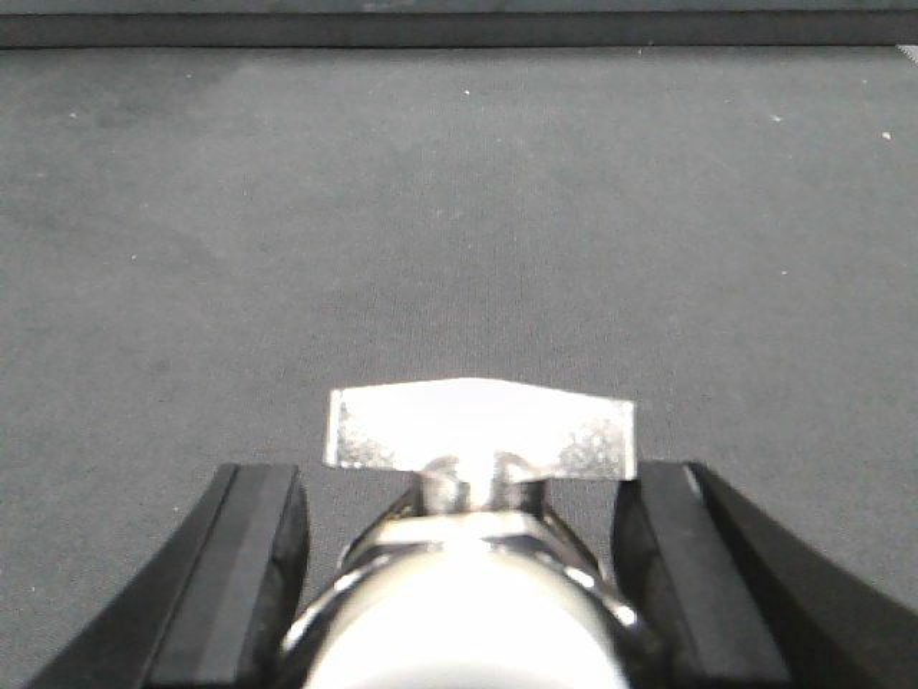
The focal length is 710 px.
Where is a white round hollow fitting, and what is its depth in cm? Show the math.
Position in the image: (456, 617)
Edges: (337, 615), (598, 615)
Apparent span = 598 - 337 = 261 px
Real span ≈ 3.1 cm
Distance = focal length * real span / apparent span = 710 * 3.1 / 261 = 8.4 cm
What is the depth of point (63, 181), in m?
0.651
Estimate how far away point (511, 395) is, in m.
0.115
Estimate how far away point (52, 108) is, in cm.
75.9
